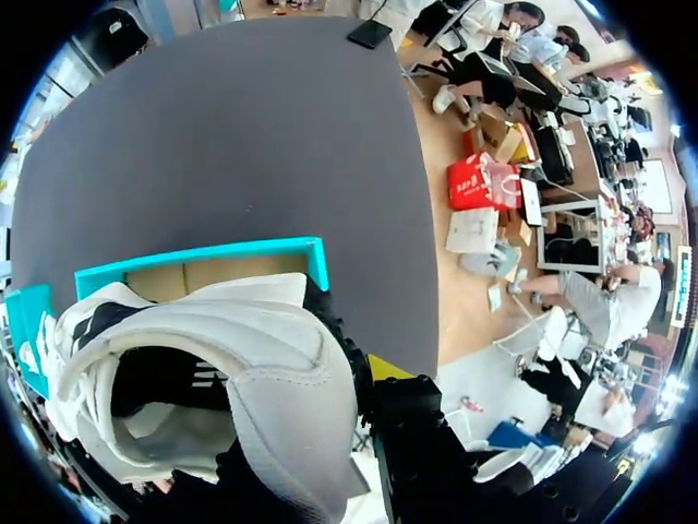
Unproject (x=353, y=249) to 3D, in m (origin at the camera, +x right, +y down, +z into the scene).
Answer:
(0.011, -0.029, 0.382)

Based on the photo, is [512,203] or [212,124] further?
[512,203]

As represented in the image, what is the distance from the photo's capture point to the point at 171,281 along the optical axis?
0.30 metres

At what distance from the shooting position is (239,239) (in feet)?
1.11

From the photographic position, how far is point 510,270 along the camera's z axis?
1193mm

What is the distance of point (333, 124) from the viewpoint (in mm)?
363

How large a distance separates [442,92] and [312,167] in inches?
55.47

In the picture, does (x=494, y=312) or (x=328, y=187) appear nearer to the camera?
(x=328, y=187)

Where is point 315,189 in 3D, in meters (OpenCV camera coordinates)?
(-0.052, -0.128, 0.363)

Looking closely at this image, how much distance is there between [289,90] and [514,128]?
4.483 feet

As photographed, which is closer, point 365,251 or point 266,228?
point 266,228

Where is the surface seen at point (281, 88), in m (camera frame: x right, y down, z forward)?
(-0.126, -0.344, 0.334)

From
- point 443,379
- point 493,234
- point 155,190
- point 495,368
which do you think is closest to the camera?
point 155,190

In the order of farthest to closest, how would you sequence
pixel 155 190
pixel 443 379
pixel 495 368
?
pixel 495 368
pixel 443 379
pixel 155 190

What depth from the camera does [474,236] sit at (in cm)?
109.4

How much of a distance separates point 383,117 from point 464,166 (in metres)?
0.95

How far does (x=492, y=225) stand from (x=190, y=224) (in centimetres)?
122.5

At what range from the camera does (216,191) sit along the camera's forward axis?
1.059 feet

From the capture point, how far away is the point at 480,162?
948 mm

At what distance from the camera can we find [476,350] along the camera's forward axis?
140.9cm

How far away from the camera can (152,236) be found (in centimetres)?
29.5

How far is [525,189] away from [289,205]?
59.75 inches

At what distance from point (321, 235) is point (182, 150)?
31.0cm
